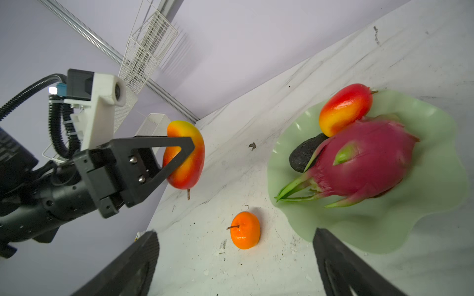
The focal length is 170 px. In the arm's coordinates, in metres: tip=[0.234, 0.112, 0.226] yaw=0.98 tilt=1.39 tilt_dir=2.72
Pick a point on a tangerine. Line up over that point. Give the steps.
Tangerine: pixel (244, 227)
Where the gripper would land: (356, 291)
Error right in the image ≈ -0.132 m
Error up in the image ≈ 0.098 m
Image right, in the arm's axes = (cos(yaw), sin(yaw)) = (cos(0.98), sin(0.98)) = (0.557, 0.830)
Image up, in the arm's axes = (-sin(yaw), cos(yaw)) = (-0.830, 0.557)
Move = error right × image right + error up × image up = -0.132 × (0.557, 0.830) + 0.098 × (-0.830, 0.557) = (-0.155, -0.055) m
Goal = tip + move = (0.234, 0.112) + (-0.155, -0.055) = (0.079, 0.057) m
Distance to move = √((-0.155)² + (-0.055)²) = 0.164 m
Lined up already (within 0.02 m)? 0.164 ≥ 0.02, so no
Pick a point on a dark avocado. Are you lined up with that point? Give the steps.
Dark avocado: pixel (300, 156)
Where the gripper would land: (356, 291)
Error right in the image ≈ 0.014 m (as if seen from straight overhead; perspective puts the point's pixel left of the landing spot)
Error up in the image ≈ 0.161 m
Image right, in the arm's axes = (cos(yaw), sin(yaw)) = (cos(0.98), sin(0.98)) = (0.557, 0.830)
Image up, in the arm's axes = (-sin(yaw), cos(yaw)) = (-0.830, 0.557)
Move = error right × image right + error up × image up = 0.014 × (0.557, 0.830) + 0.161 × (-0.830, 0.557) = (-0.126, 0.101) m
Goal = tip + move = (0.234, 0.112) + (-0.126, 0.101) = (0.108, 0.213) m
Distance to move = √((-0.126)² + 0.101²) = 0.161 m
Lined up (within 0.02 m)? 0.161 ≥ 0.02, so no
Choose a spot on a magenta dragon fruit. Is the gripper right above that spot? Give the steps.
Magenta dragon fruit: pixel (364, 157)
Where the gripper would land: (356, 291)
Error right in the image ≈ 0.085 m
Error up in the image ≈ 0.096 m
Image right, in the arm's axes = (cos(yaw), sin(yaw)) = (cos(0.98), sin(0.98)) = (0.557, 0.830)
Image up, in the arm's axes = (-sin(yaw), cos(yaw)) = (-0.830, 0.557)
Move = error right × image right + error up × image up = 0.085 × (0.557, 0.830) + 0.096 × (-0.830, 0.557) = (-0.032, 0.124) m
Goal = tip + move = (0.234, 0.112) + (-0.032, 0.124) = (0.202, 0.236) m
Distance to move = √((-0.032)² + 0.124²) = 0.128 m
Lined up (within 0.02 m)? 0.128 ≥ 0.02, so no
